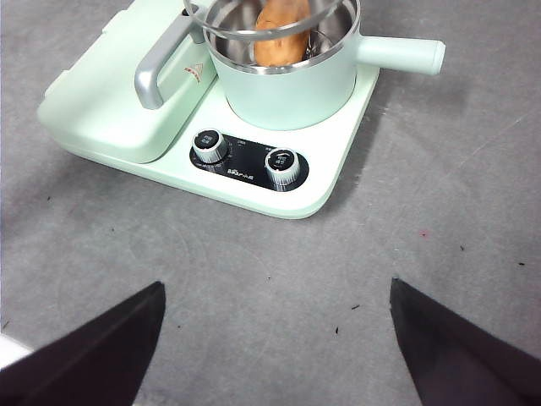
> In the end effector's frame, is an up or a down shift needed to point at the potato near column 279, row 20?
Up
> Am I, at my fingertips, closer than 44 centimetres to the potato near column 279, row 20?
Yes
